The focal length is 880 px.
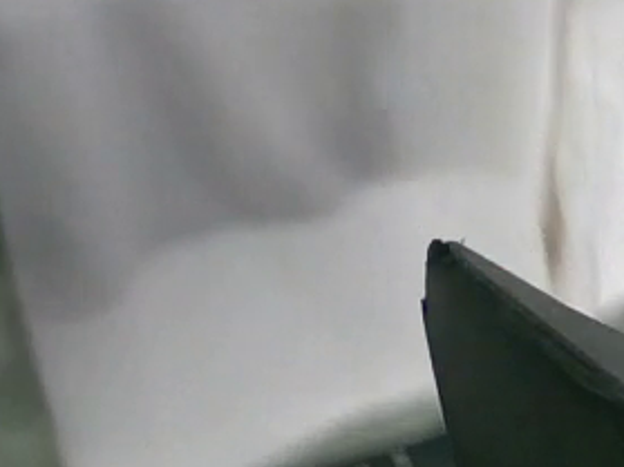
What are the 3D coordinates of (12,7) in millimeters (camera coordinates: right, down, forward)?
(-50, -38, 140)

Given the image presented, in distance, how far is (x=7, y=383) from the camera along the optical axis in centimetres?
18.1

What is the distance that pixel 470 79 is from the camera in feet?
0.636

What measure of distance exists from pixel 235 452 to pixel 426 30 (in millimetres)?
114

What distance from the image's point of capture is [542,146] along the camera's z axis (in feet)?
0.700

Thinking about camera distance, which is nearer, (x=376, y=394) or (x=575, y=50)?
(x=575, y=50)

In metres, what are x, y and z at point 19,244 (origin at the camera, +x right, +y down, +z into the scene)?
(-0.057, 0.002, 0.165)

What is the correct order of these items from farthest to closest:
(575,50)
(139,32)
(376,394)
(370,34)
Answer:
(376,394) > (575,50) > (370,34) > (139,32)

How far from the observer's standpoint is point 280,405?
0.727ft

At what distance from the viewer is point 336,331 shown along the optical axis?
0.216 meters

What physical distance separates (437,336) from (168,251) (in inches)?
2.42

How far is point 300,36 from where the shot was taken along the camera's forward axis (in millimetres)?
169

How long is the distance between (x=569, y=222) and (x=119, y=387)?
118mm

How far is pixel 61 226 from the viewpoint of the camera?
6.59 inches

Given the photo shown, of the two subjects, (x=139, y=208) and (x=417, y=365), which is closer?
(x=139, y=208)

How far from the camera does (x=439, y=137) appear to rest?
7.82 inches

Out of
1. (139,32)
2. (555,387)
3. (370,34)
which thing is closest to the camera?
(555,387)

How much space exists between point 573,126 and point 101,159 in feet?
0.370

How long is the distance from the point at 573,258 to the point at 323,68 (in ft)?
0.320

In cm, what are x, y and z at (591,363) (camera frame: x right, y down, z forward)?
(2.9, 1.3, 9.7)

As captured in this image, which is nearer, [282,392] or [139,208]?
[139,208]

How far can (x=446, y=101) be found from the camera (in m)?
0.194

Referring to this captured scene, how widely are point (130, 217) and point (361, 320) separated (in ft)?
0.229
